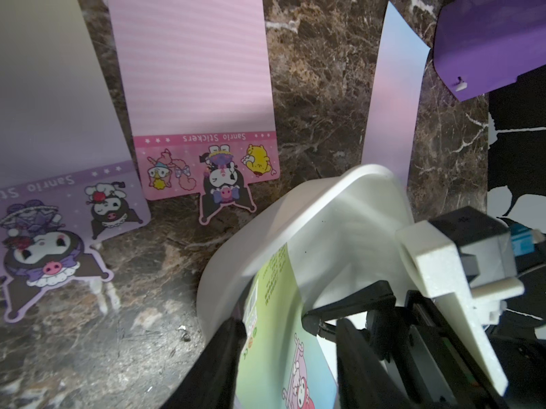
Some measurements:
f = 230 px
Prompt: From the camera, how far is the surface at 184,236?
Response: Roughly 5.8 in.

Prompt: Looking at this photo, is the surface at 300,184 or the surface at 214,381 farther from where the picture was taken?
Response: The surface at 300,184 is the more distant one.

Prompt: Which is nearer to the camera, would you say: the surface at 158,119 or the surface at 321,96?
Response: Closer: the surface at 158,119

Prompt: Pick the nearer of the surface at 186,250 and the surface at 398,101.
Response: The surface at 186,250 is closer.

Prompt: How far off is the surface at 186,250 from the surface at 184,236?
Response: I'd say 0.3 in.

